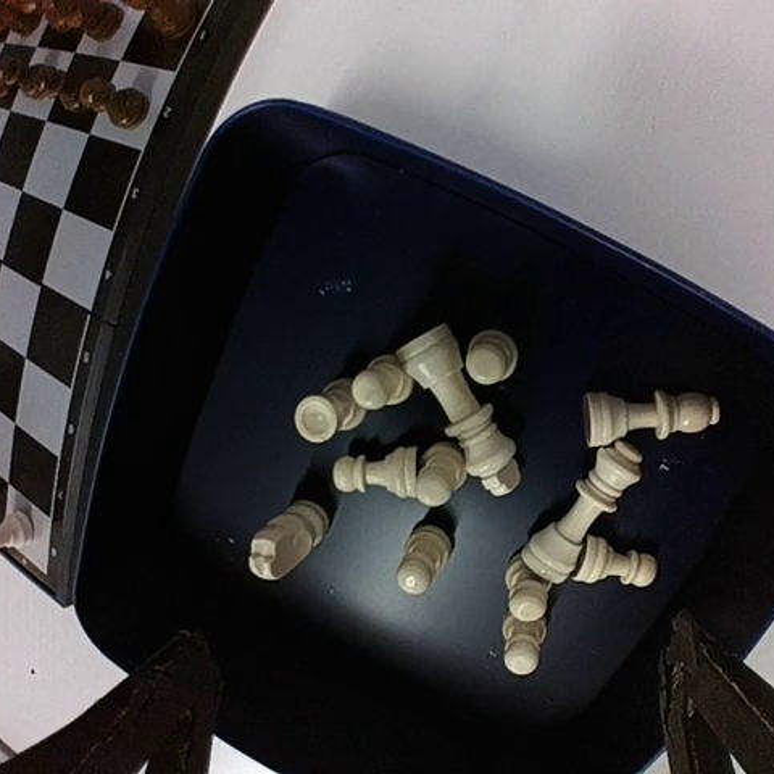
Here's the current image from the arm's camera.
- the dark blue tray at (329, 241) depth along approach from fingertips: 12.0 cm
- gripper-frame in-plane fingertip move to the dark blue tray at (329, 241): 3.4 cm to the left, 5.3 cm up
